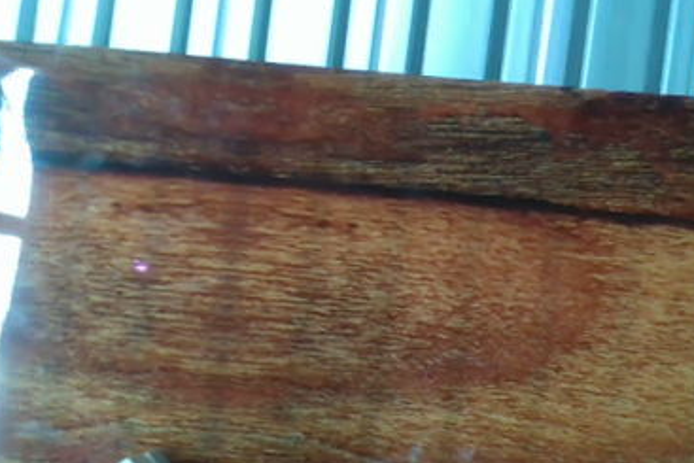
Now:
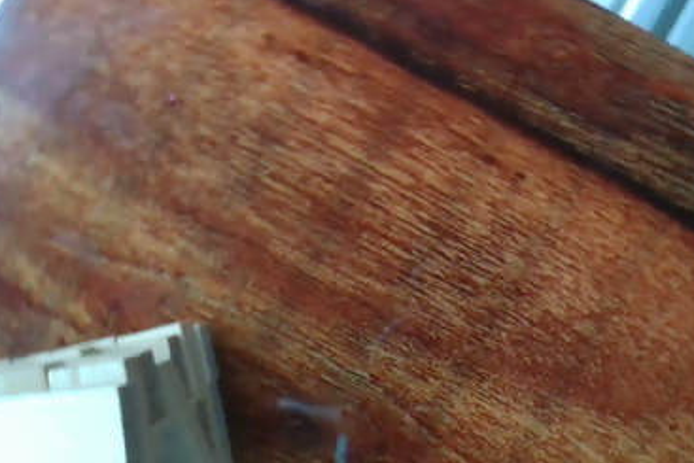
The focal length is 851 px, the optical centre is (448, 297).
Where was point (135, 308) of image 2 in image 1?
[100, 460]
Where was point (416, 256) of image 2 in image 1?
[299, 323]
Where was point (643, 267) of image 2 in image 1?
[479, 254]
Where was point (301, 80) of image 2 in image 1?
[153, 226]
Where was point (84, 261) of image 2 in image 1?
[46, 439]
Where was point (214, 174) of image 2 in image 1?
[116, 328]
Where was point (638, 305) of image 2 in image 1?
[488, 285]
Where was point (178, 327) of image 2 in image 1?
[129, 460]
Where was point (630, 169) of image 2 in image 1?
[435, 183]
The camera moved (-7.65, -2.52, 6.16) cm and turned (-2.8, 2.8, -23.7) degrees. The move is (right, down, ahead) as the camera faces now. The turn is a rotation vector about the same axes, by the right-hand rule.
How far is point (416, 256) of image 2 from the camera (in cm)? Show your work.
Same point in image 1: (299, 323)
Lens distortion: small
Without the rotation = (299, 323) rotated by (2.8, -2.8, 23.7) degrees = (267, 211)
Parallax in x = 267 - 416 = -149 px
Pixels from centre = 267 - 448 = -181 px
Depth = (focal length * move right - pixels from centre * move ahead) / parallax = (851 * (-7.65) - (-181) * 6.16) / (-149) = (-6510.15 - (-1114.96)) / (-149) = -5395.19 / (-149) = 36.2 cm
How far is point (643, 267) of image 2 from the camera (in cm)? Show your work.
Same point in image 1: (479, 254)
Lens distortion: small
Without the rotation = (479, 254) rotated by (2.8, -2.8, 23.7) degrees = (462, 221)
Parallax in x = 462 - 643 = -181 px
Pixels from centre = 462 - 448 = 14 px
Depth = (focal length * move right - pixels from centre * move ahead) / parallax = (851 * (-7.65) - 14 * 6.16) / (-181) = (-6510.15 - 86.24) / (-181) = -6596.39 / (-181) = 36.4 cm
